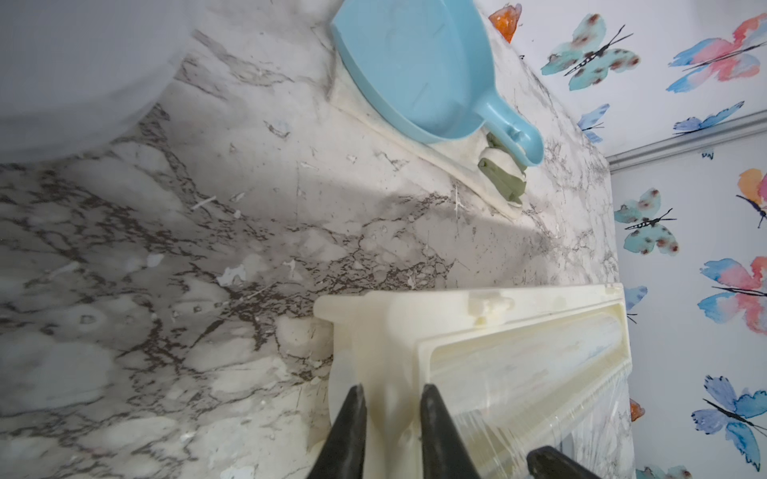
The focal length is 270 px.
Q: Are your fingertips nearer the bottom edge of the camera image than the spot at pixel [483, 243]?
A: yes
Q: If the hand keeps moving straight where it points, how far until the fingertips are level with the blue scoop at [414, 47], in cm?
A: roughly 18.5 centimeters
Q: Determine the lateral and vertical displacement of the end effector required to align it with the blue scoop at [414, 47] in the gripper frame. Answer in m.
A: right: 0.021 meters / up: 0.121 meters
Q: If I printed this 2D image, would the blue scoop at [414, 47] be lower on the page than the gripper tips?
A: no
